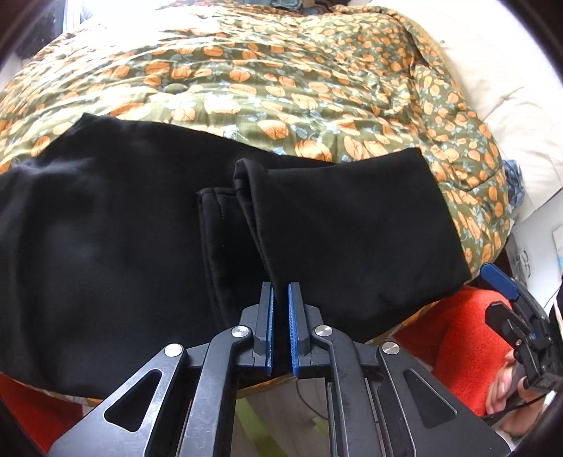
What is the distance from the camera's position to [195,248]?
0.460ft

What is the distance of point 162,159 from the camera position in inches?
5.92

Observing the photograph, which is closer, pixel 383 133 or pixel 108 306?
pixel 108 306

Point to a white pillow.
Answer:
(510, 88)

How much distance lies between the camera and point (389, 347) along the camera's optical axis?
0.220 ft

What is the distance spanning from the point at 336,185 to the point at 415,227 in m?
0.083

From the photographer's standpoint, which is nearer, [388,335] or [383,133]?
[388,335]

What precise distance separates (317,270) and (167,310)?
104 mm

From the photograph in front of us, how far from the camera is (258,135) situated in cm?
22.1

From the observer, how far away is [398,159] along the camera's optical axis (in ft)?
0.603

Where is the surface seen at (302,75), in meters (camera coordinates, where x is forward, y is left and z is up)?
(0.367, -0.049, 0.330)

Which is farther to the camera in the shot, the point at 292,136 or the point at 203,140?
the point at 292,136

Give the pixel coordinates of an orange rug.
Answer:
(468, 338)

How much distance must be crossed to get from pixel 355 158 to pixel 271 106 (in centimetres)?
13.7

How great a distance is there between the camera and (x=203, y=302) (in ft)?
0.430

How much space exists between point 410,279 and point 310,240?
0.094 metres

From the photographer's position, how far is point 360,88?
442 millimetres

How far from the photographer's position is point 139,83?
0.221 metres

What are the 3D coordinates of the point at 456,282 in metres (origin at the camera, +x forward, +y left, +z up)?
(0.151, -0.168, -0.047)
